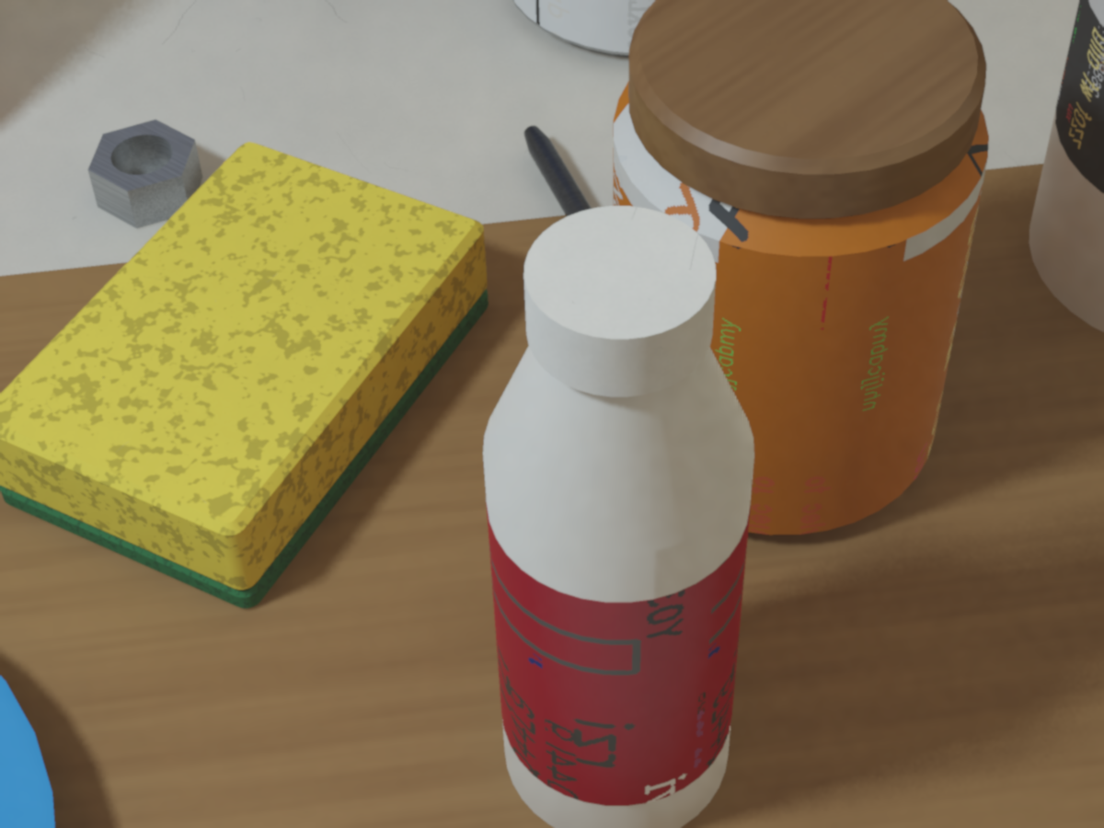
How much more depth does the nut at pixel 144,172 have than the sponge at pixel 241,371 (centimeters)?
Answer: 9.4cm
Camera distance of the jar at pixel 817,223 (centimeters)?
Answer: 36.8cm
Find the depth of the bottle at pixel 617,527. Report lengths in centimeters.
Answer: 31.5cm
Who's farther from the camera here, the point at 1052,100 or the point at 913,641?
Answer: The point at 1052,100
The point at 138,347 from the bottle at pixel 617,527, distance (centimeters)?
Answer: 17.0cm
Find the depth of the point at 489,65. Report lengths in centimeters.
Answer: 56.1cm
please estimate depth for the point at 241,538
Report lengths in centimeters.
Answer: 41.1cm
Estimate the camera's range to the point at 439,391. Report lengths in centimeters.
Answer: 47.2cm
